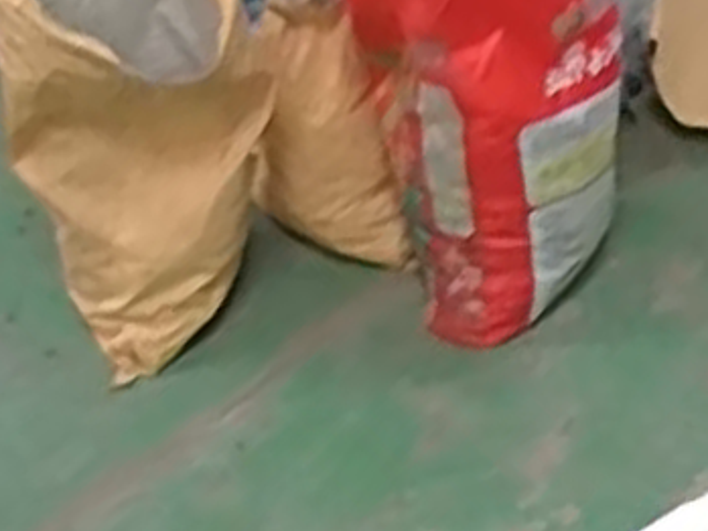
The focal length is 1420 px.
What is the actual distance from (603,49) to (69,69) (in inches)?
24.66

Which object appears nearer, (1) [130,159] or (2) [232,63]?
(2) [232,63]

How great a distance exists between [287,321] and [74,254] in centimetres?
30.5

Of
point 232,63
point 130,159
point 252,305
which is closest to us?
point 232,63

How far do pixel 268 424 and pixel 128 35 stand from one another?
1.768ft

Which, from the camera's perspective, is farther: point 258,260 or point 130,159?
point 258,260

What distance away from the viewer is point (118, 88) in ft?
5.558

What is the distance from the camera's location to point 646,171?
2.163 metres

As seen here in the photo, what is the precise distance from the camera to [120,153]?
5.855 ft

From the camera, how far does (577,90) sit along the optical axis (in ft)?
5.577

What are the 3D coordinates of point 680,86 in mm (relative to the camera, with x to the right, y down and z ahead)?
(480, -263, 2109)

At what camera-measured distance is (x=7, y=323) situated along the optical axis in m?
1.992

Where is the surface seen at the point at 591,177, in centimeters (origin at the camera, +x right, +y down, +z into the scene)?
(29.8, -11.0, 179.6)

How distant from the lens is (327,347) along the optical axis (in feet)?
6.289

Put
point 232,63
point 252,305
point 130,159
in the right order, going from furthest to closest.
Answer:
point 252,305
point 130,159
point 232,63

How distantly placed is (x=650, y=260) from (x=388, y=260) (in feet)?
1.180

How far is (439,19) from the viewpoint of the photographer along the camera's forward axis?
1.616 metres

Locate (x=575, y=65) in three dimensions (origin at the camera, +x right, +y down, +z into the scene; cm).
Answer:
(25.9, -23.4, 168.0)

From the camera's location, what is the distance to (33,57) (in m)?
1.662

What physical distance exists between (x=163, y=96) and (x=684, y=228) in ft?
2.443

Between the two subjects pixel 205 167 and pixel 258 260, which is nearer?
pixel 205 167

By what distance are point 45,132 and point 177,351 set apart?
346 mm

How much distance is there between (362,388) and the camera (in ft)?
6.107
